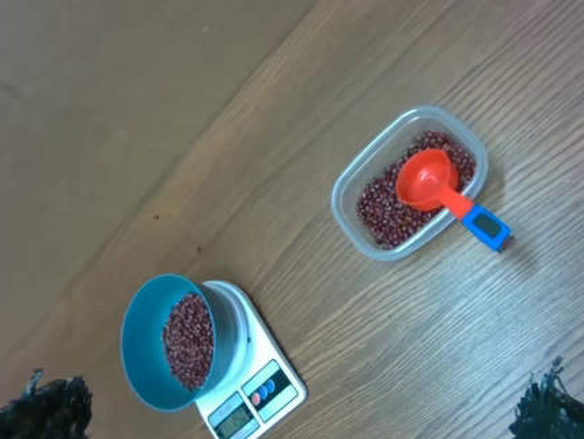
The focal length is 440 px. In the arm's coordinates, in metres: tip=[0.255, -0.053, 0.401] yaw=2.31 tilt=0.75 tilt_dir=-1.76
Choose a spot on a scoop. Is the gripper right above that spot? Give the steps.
Scoop: at (427, 182)
Going straight down, the gripper lands at: (503, 330)
Gap right in the picture ≈ -0.063 m
Gap up in the picture ≈ 0.154 m
Picture right, in the arm's axes = (cos(yaw), sin(yaw)) = (cos(2.31), sin(2.31)) = (-0.674, 0.739)
Picture up, in the arm's axes = (-sin(yaw), cos(yaw)) = (-0.739, -0.674)
Move = gap right × picture right + gap up × picture up = -0.063 × (-0.674, 0.739) + 0.154 × (-0.739, -0.674) = (-0.071, -0.150) m
Goal = tip + move = (0.255, -0.053) + (-0.071, -0.150) = (0.184, -0.203) m
Distance to move = √((-0.071)² + (-0.150)²) = 0.166 m
Lined up (within 0.02 m)? 0.166 ≥ 0.02, so no
